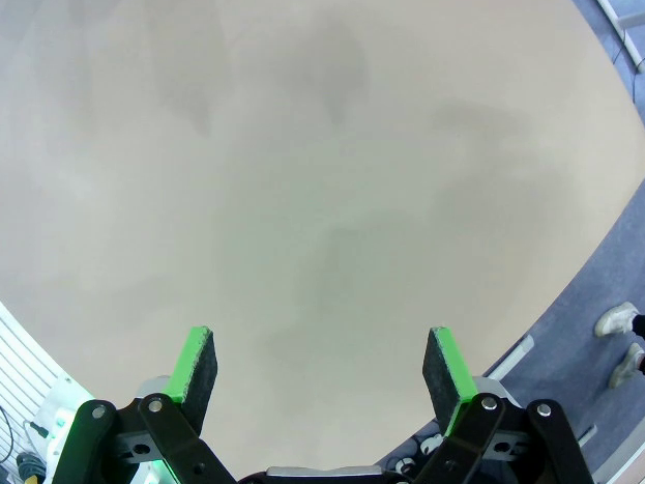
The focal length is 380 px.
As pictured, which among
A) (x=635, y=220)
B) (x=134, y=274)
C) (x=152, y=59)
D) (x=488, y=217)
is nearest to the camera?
(x=152, y=59)

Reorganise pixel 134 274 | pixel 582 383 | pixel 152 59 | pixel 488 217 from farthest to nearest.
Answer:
pixel 582 383
pixel 488 217
pixel 134 274
pixel 152 59

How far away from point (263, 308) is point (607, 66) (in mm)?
415

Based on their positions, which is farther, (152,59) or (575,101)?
(575,101)

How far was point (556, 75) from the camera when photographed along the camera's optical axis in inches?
10.88

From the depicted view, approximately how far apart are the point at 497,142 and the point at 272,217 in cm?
19.6

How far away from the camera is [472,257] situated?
0.998ft

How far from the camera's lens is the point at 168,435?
74mm

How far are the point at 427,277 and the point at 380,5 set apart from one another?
0.22m

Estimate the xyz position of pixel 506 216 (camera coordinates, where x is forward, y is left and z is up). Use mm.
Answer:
(300, -161, 23)

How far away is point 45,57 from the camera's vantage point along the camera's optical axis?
227mm

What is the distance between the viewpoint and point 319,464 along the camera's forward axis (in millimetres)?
335

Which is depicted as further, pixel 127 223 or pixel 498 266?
pixel 498 266

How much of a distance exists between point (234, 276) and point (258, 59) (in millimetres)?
166

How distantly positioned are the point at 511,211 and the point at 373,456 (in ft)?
0.90

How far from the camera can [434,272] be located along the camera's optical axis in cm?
30.3

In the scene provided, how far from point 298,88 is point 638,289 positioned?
77.04 inches

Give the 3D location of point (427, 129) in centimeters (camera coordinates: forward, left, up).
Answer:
(27.7, -8.2, 8.8)

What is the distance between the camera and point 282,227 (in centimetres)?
28.1

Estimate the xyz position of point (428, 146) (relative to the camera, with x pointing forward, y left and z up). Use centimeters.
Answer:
(28.0, -8.3, 7.5)

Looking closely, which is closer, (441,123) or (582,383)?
(441,123)

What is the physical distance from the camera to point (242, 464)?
0.33 m

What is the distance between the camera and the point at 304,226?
0.929 feet
